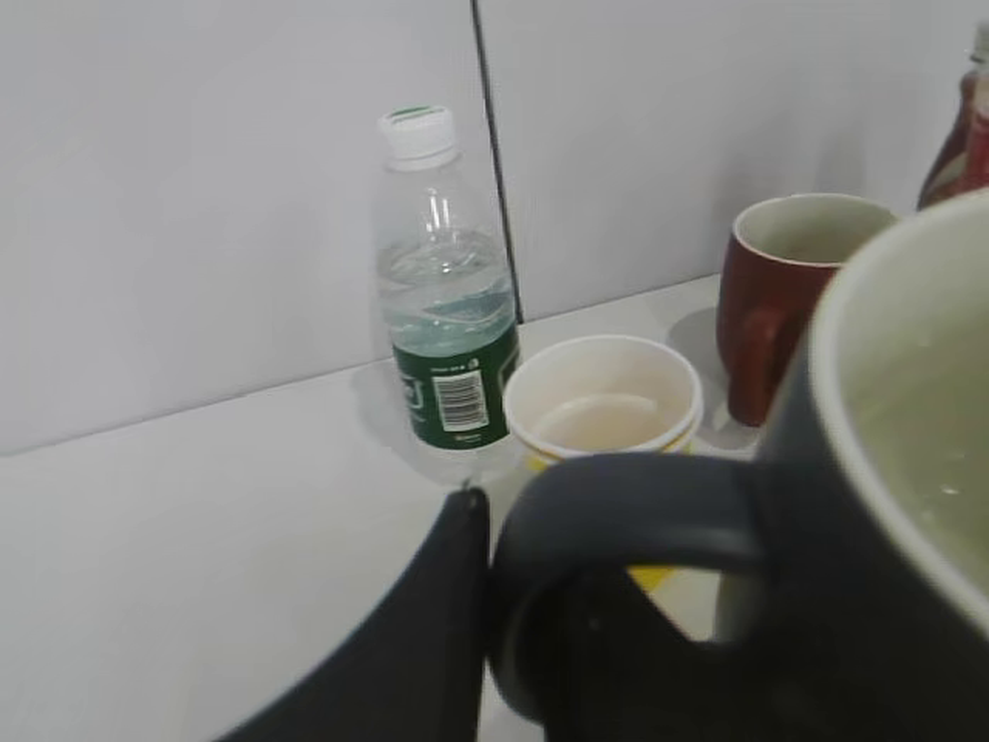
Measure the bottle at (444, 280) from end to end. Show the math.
True size ≈ 14.9 cm
Edges: (423, 106), (466, 450)
Size in the image = √((466 - 423)² + (450 - 106)²) = 347 px
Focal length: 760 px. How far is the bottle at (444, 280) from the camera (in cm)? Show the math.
Depth = focal length × true size / size in the image = 760 × 14.9 / 347 = 32.6 cm
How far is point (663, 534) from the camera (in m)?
0.084
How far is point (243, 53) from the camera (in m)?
0.363
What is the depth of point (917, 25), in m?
0.449
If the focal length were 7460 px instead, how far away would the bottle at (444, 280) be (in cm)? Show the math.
Depth = focal length × true size / size in the image = 7460 × 14.9 / 347 = 320.3 cm
